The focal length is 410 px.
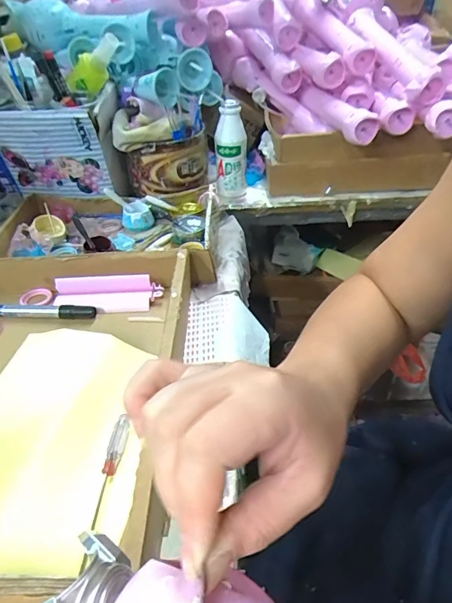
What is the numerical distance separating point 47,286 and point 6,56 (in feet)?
1.057

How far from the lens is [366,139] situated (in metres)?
0.602

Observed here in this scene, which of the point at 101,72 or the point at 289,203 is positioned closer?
the point at 101,72

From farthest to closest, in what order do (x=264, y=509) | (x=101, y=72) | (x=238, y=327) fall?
(x=101, y=72)
(x=238, y=327)
(x=264, y=509)

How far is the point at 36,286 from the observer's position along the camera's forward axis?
0.513 meters

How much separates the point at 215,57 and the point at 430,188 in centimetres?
44.9

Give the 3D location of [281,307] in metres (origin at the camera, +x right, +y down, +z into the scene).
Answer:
(0.118, 0.012, 0.889)

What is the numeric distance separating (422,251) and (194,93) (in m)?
0.463

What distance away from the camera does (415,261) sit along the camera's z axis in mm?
301

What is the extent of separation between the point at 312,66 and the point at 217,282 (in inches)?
16.11

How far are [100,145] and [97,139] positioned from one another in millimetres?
11

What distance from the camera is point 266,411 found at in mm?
161

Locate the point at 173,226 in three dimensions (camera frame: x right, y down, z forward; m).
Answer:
(-0.074, -0.107, 0.588)

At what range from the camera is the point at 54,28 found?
2.018ft

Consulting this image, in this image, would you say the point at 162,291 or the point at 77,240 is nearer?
the point at 162,291

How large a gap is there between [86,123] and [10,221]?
0.546 ft

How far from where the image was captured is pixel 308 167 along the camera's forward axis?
67.5cm

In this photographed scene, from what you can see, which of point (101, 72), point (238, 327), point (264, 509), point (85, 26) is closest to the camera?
point (264, 509)

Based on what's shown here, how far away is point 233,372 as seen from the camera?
0.181m

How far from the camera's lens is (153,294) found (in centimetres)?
48.3

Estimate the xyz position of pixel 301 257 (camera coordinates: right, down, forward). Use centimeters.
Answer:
(17.5, -10.1, 96.2)

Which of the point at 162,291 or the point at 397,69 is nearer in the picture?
the point at 162,291

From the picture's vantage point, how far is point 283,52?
72.0 cm
